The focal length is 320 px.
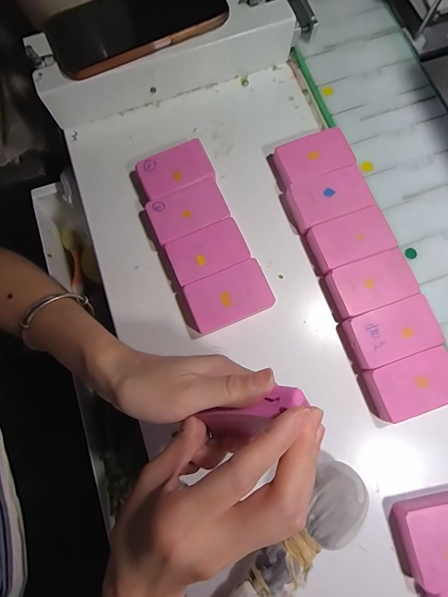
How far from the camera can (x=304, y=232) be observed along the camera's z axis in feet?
0.99

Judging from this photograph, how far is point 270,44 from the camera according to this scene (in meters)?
0.33

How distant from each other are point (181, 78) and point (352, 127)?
0.596 feet

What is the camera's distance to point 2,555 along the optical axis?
0.970 ft

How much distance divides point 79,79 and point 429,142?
34.2 cm

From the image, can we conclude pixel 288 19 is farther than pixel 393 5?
No

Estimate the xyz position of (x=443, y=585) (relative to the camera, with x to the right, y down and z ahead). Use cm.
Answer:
(15.5, 20.3, 22.8)

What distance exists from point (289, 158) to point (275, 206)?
4.6 cm

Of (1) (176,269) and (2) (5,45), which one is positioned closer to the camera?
(1) (176,269)

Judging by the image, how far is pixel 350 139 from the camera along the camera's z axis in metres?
0.32

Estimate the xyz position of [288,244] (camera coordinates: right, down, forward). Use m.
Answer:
(0.061, -0.051, 0.305)

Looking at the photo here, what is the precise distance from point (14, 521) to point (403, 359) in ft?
1.26

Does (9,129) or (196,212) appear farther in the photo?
(9,129)

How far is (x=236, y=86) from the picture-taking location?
34.9 cm

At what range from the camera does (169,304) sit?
0.961 ft

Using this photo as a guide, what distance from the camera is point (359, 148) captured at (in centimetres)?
31.8

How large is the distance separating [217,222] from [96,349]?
15.2 centimetres

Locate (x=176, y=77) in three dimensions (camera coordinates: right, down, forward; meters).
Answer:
(-0.048, -0.225, 0.329)

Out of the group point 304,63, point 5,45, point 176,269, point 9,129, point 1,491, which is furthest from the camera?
point 5,45

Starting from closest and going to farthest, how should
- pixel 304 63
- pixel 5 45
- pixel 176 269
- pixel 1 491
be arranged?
pixel 176 269
pixel 1 491
pixel 304 63
pixel 5 45

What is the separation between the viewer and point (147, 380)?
19.1cm

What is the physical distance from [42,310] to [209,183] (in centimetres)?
18.2

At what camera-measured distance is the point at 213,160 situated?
12.90 inches
